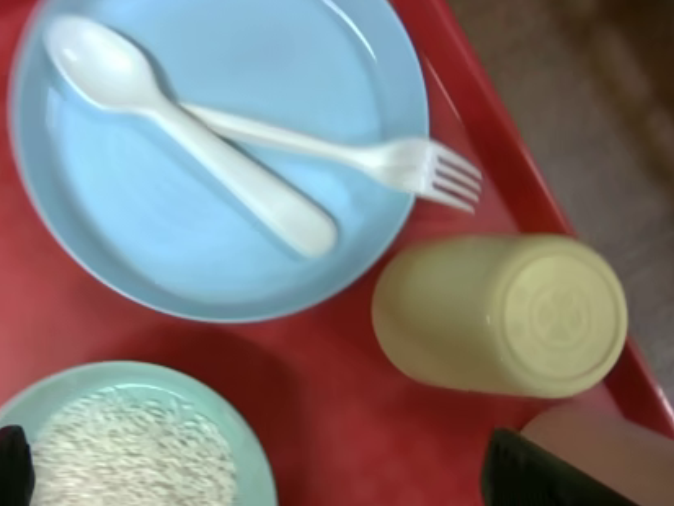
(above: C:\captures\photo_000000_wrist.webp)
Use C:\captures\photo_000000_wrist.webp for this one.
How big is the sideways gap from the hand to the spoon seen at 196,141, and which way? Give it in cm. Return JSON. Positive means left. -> {"left_cm": 2.9}
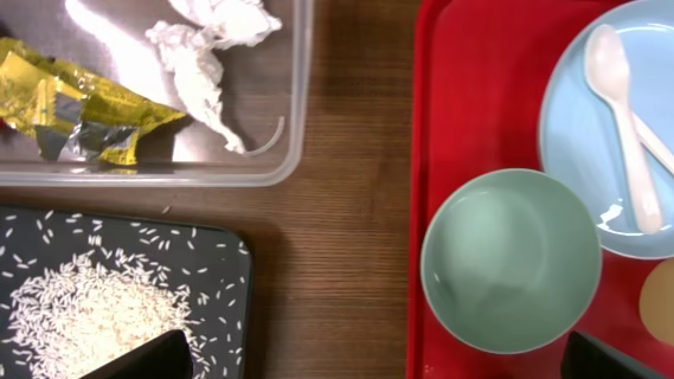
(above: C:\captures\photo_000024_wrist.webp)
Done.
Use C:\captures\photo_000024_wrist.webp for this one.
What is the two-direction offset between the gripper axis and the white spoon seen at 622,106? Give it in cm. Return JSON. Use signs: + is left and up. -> {"left_cm": -17.8, "up_cm": 2.0}
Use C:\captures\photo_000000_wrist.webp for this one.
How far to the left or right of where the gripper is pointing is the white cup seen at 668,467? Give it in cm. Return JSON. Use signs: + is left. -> {"left_cm": -15.4}
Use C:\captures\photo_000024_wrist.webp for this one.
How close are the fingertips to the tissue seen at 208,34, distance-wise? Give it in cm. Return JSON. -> {"result_cm": 23.6}
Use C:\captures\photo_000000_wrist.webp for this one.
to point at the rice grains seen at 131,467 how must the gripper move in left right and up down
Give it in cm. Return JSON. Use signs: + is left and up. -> {"left_cm": 5.5, "up_cm": -10.6}
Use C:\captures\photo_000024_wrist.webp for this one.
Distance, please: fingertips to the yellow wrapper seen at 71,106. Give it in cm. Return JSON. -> {"result_cm": 25.4}
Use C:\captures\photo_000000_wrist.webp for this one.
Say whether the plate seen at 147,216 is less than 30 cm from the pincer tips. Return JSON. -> {"result": true}
